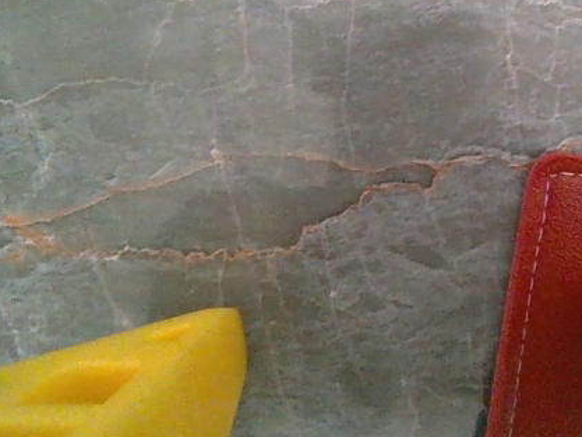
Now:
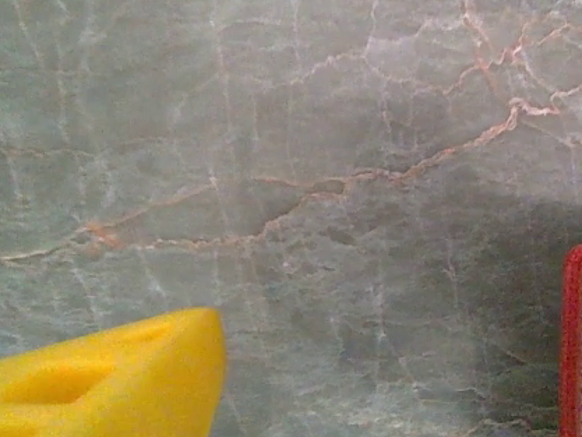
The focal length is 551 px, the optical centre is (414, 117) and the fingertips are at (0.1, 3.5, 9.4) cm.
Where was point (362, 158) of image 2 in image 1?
[467, 130]
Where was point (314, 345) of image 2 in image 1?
[374, 419]
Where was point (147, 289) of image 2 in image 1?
[108, 324]
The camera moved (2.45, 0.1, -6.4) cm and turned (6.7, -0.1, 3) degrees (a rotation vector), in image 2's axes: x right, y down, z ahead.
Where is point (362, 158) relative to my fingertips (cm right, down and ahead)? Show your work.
Match in image 1: (467, 130)
Lens distortion: small
With the camera's turn undone = (467, 130) rotated by (-6.7, 0.1, -3) degrees = (471, 192)
Parallax in x = 471 - 362 = 109 px
Pixels from centre = 471 - 414 = 57 px
Depth = (focal length × move right - pixels from centre × move ahead) / parallax = (551 × 2.45 - 57 × (-6.4)) / 109 = (1349.95 - (-364.8)) / 109 = 1714.75 / 109 = 15.7 cm
Right of the camera = (x - centre x) × depth / focal length = (362 - 414) × 15.7 / 551 = -1.5 cm
Down from the camera = (y - centre y) × depth / focal length = (158 - 117) × 15.7 / 551 = 1.2 cm
Offset = (right, down, depth) - fingertips = (-1.5, 1.2, 15.7) - (0.1, 3.5, 9.4) = (-1.6, -2.3, 6.3) cm
If I closed now, would that point be between the fingertips? no
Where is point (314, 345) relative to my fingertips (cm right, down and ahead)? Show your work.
Match in image 1: (374, 419)
Lens distortion: small
With the camera's turn undone = (374, 419) rotated by (-6.7, 0.1, -3) degrees = (391, 511)
Parallax in y = 511 - 345 = 166 px
Pixels from centre = 511 - 117 = 394 px
Depth = (focal length × move down - pixels from centre × move ahead) / parallax = (551 × 0.1 - 394 × (-6.4)) / 166 = (55.1 - (-2521.6)) / 166 = 2576.7 / 166 = 15.5 cm
Right of the camera = (x - centre x) × depth / focal length = (314 - 414) × 15.5 / 551 = -2.8 cm
Down from the camera = (y - centre y) × depth / focal length = (345 - 117) × 15.5 / 551 = 6.4 cm
Offset = (right, down, depth) - fingertips = (-2.8, 6.4, 15.5) - (0.1, 3.5, 9.4) = (-2.9, 2.9, 6.1) cm
If I closed now, would that point be between the fingertips? no
